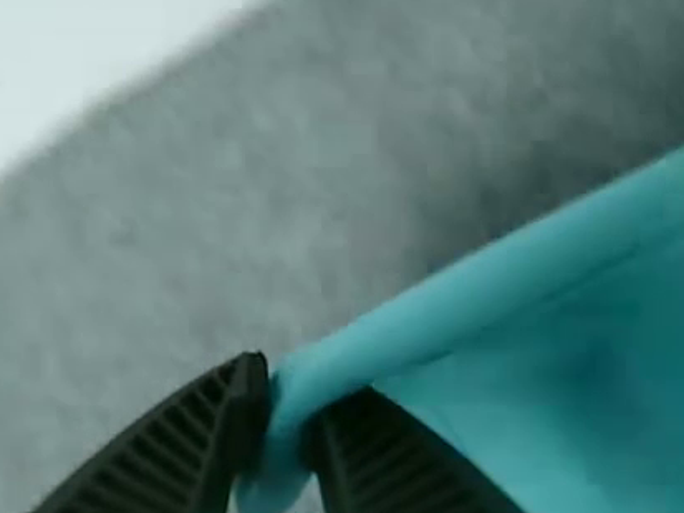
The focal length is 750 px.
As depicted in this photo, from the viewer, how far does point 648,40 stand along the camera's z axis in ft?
0.83

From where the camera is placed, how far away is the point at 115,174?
0.32 m

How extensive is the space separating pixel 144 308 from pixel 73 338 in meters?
0.04

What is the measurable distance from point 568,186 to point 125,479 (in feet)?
0.63

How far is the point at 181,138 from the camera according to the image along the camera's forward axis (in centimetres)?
31.5

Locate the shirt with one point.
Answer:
(620, 348)

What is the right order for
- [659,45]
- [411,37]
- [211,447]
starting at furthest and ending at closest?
[411,37] → [659,45] → [211,447]

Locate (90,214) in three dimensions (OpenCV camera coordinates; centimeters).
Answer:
(-10.9, -1.8, 32.2)

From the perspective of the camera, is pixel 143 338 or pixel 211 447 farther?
pixel 143 338

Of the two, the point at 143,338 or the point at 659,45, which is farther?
the point at 143,338

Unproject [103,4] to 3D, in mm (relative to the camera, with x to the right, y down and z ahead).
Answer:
(-103, -109, 320)

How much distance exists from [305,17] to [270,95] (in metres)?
0.04

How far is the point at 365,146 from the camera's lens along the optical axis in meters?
0.28

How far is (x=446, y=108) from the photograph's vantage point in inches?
10.77

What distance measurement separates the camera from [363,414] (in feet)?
0.39

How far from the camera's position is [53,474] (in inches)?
11.46

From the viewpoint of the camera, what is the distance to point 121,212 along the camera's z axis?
315 mm
